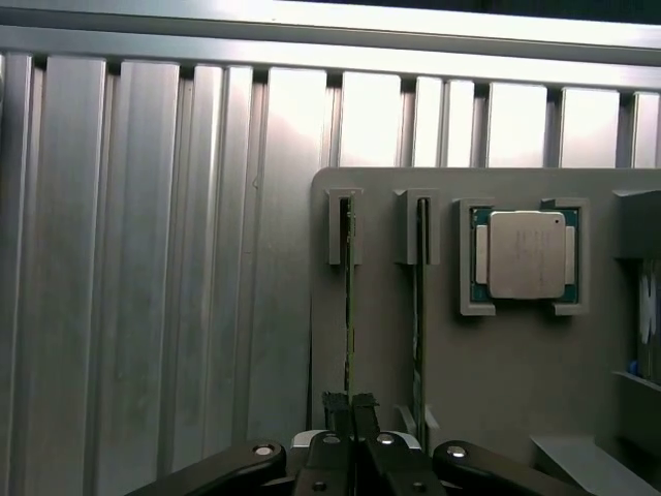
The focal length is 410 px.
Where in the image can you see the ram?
(349, 311)

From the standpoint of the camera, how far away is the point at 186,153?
8.56 inches

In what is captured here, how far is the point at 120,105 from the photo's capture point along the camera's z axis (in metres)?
0.217

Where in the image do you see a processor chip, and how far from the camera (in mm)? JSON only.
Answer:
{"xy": [527, 254], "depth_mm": 196}

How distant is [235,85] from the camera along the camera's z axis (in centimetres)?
21.7

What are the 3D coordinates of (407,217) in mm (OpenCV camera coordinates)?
(36, -16, 190)

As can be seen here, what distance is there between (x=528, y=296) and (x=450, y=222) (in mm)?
52

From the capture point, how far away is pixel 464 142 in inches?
8.59

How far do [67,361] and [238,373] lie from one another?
9.2 cm

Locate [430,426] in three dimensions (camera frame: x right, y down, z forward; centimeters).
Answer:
(4.7, 8.1, 19.0)

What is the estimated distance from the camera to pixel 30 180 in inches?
8.51

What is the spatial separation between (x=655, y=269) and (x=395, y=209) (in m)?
0.128

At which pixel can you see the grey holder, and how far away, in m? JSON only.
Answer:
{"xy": [495, 362], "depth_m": 0.210}

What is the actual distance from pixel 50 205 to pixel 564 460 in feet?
0.958

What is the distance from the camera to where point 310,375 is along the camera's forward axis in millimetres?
216

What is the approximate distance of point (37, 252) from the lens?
21.6 centimetres

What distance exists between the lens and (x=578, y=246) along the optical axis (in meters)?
0.199

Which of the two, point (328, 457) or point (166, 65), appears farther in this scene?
point (166, 65)
